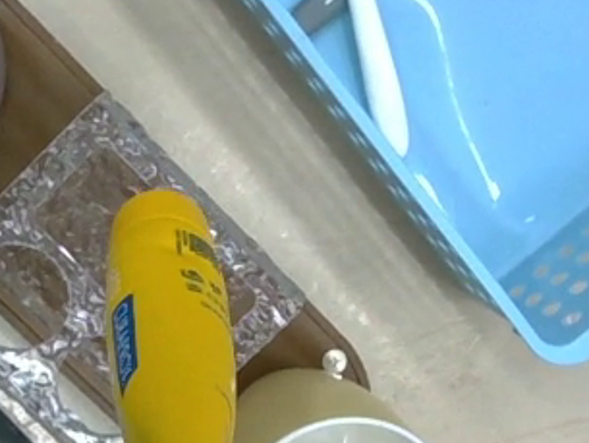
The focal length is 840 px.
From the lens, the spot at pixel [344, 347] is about 0.39 m away.
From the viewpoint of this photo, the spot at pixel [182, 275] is 0.19 m away.
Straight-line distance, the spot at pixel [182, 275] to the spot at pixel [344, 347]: 0.22 m.
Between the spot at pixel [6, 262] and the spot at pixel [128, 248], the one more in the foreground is the spot at pixel [128, 248].
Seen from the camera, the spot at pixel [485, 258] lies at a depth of 0.42 m.
